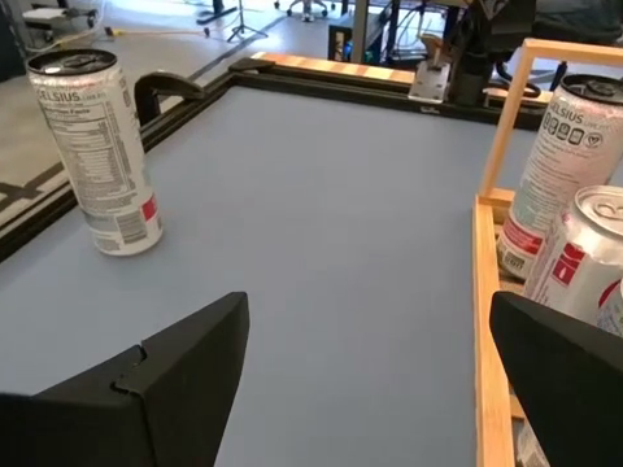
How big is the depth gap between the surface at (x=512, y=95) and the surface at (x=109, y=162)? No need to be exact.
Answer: 5 cm
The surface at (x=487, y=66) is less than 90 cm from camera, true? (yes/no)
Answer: Yes
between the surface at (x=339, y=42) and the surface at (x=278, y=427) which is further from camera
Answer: The surface at (x=339, y=42)
